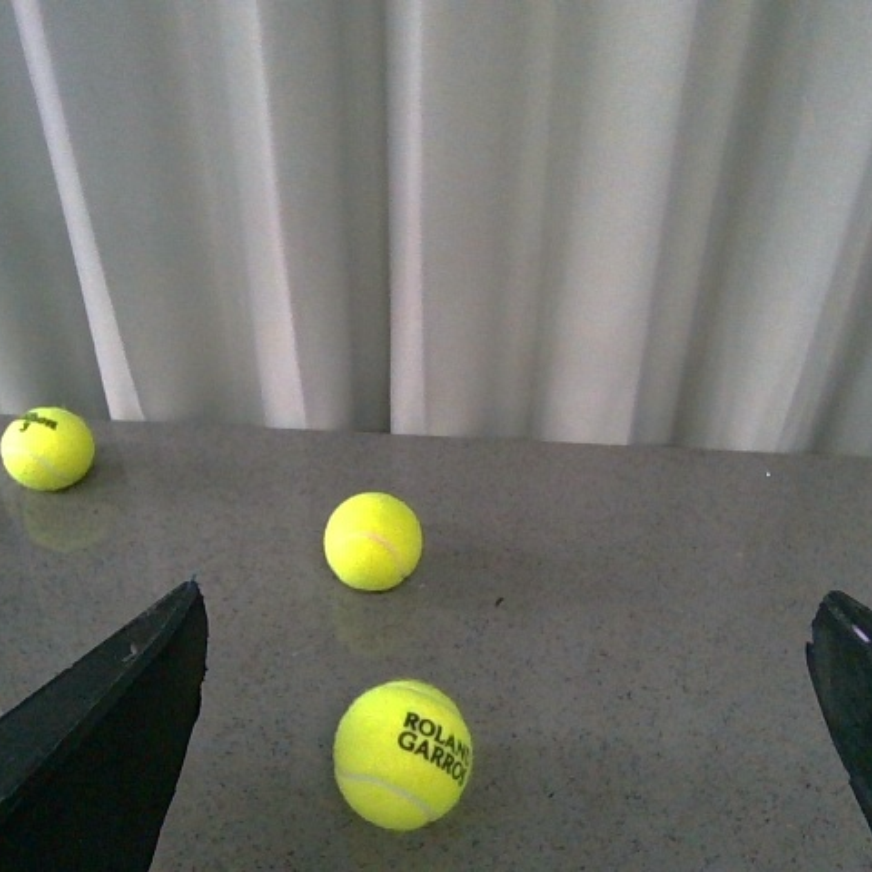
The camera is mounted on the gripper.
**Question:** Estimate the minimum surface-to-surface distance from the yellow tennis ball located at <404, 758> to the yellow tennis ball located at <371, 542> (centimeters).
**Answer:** 13.3

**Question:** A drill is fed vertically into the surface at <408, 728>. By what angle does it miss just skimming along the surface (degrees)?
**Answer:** 63

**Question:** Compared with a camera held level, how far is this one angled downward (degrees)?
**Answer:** 28

